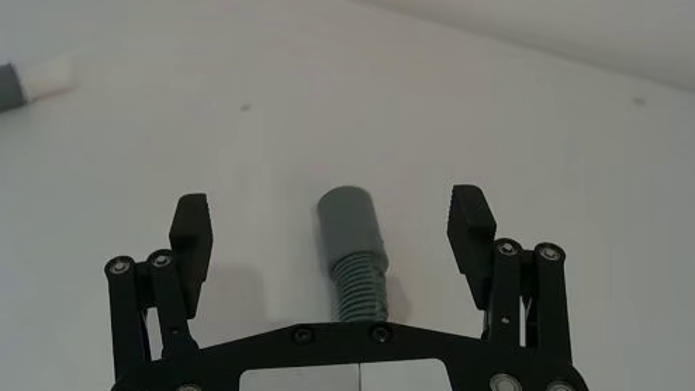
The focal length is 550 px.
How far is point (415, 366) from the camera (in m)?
0.111
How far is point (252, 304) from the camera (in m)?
0.247
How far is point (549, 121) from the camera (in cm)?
35.0
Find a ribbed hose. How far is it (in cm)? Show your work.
Pixel: (359, 279)
Edge pixels: (337, 290), (384, 285)
Apparent size = sqrt((384 - 337)^2 + (290 - 285)^2) = 47 px
True size ≈ 2.0 cm
Distance from the camera = focal length * true size / apparent size = 550 * 2.0 / 47 = 23.4 cm
